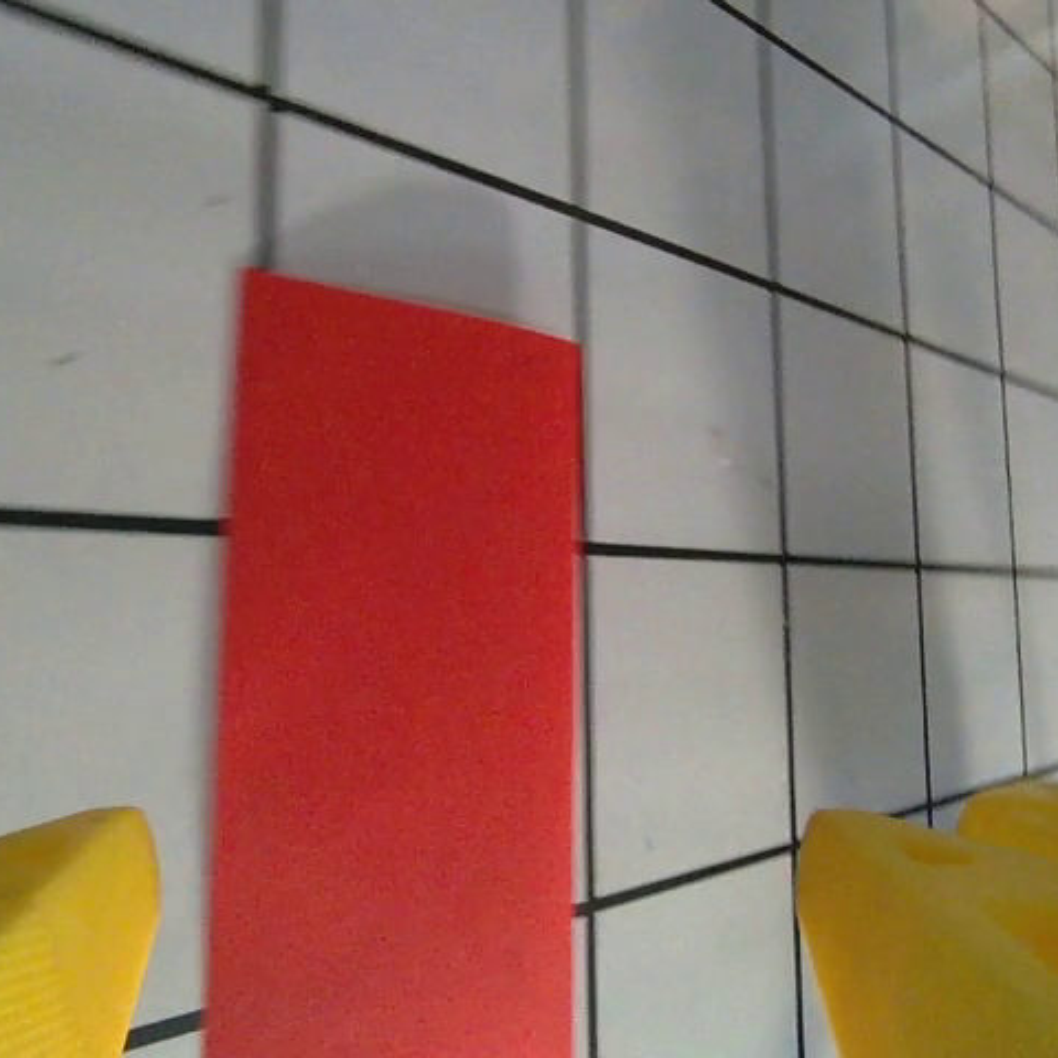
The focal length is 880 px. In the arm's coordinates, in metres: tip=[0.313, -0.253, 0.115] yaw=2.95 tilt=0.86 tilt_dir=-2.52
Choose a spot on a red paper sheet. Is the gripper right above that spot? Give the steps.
Red paper sheet: pixel (393, 880)
Going straight down, the gripper lands at: (148, 754)
Gap right in the image: about 0.058 m
Gap up in the image: about -0.033 m
Image right, in the arm's axes = (cos(yaw), sin(yaw)) = (cos(2.95), sin(2.95)) = (-0.982, 0.190)
Image up, in the arm's axes = (-sin(yaw), cos(yaw)) = (-0.190, -0.982)
Move = gap right * image right + gap up * image up = 0.058 * (-0.982, 0.190) + (-0.033) * (-0.190, -0.982) = (-0.051, 0.043) m
Target = tip + move = (0.313, -0.253) + (-0.051, 0.043) = (0.262, -0.210) m
Distance to move = sqrt((-0.051)^2 + 0.043^2) = 0.067 m
Lined up (within 0.02 m)? 0.067 >= 0.02, so no
